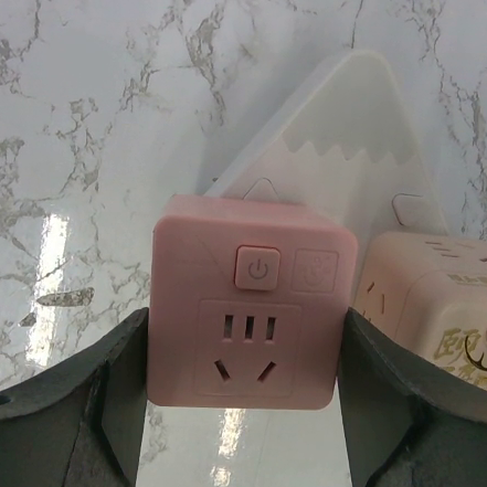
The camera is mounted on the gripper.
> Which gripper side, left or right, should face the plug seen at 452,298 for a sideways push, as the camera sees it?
right
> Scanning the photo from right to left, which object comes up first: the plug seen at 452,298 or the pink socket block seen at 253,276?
the plug
